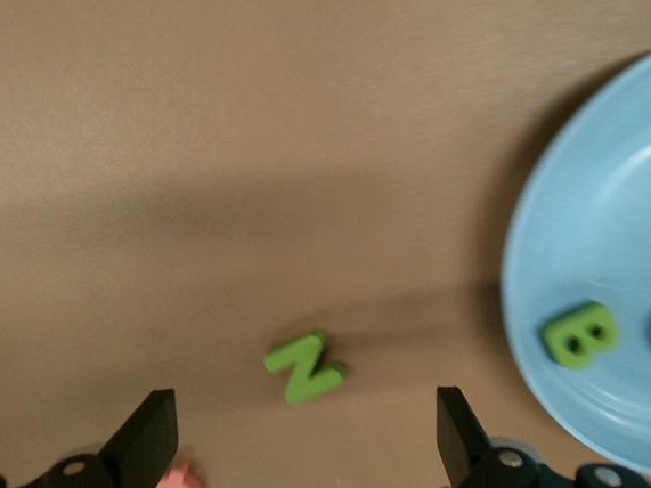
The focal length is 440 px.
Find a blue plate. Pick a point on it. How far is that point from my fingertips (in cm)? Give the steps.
Where the fingertips would meet: at (306, 396), depth ≈ 16.4 cm
Blue plate: at (604, 225), depth ≈ 19.8 cm
Ahead = object depth - fingertip depth = 19.8 - 16.4 = 3.4 cm
Right of the fingertips ≈ 13.2 cm
Down from the fingertips ≈ -6.4 cm
Total distance = sqrt(ahead^2 + right^2 + down^2) = sqrt(3.4^2 + 13.2^2 + (-6.4)^2) = 15.1 cm
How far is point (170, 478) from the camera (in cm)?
23.6
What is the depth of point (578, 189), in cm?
19.3
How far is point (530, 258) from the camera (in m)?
0.19
